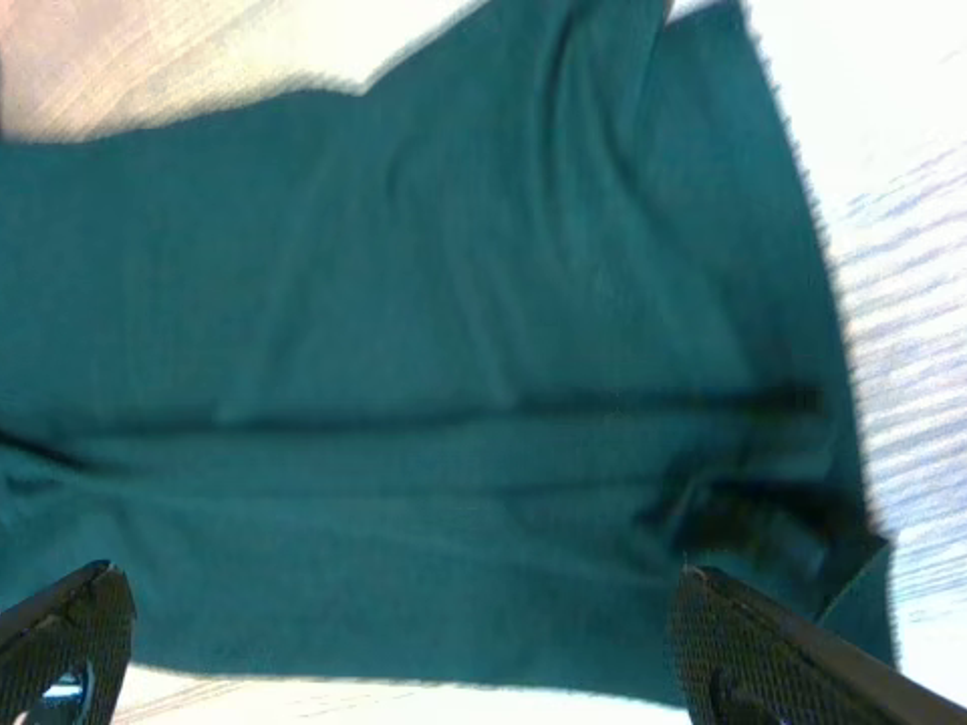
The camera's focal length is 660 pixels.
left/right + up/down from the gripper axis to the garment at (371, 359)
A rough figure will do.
Move the gripper 0.01 m to the left and 0.05 m down.
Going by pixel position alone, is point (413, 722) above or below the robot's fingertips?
Point (413, 722) appears below the robot's fingertips in the photo.
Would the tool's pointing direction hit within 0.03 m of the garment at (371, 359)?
No
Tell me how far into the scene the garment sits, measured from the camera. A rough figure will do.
Its depth is about 0.29 m.
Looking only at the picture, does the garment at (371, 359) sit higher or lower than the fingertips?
In the picture, the garment at (371, 359) appears higher than the fingertips.
